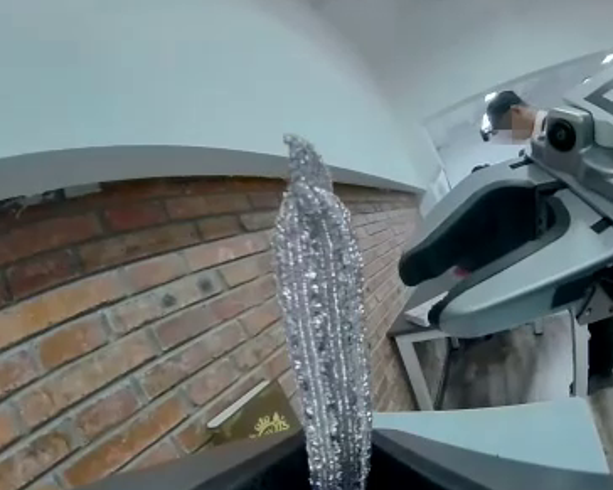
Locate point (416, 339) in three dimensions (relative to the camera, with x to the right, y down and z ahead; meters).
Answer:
(0.460, 0.383, 0.945)

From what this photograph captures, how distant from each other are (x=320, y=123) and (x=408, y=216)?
1.438 metres

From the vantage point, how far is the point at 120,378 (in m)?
0.320

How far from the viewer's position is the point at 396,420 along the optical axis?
45.5 cm

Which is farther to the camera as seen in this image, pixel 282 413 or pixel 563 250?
pixel 282 413

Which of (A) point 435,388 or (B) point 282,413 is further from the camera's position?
(A) point 435,388

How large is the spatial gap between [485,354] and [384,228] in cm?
127.8

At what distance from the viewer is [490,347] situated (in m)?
1.582

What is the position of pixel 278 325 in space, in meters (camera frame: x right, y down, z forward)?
(-0.071, 0.196, 0.604)

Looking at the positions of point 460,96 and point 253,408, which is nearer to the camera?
point 253,408

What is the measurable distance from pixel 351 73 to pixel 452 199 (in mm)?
1672

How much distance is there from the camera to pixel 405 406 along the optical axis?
910 mm

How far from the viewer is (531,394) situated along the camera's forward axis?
0.961 meters

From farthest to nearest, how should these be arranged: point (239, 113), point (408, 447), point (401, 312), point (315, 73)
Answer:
point (401, 312), point (315, 73), point (239, 113), point (408, 447)

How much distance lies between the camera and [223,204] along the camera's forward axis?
0.624 meters

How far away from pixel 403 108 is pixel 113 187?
2869 mm

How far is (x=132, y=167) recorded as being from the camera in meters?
0.396

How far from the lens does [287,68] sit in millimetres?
815

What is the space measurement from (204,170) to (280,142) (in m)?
0.202

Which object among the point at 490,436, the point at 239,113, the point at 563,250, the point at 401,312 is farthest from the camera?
the point at 401,312

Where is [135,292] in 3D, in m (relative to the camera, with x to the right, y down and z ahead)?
(-0.296, 0.069, 0.398)

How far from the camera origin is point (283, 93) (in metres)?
0.729

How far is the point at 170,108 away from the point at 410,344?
3.653ft
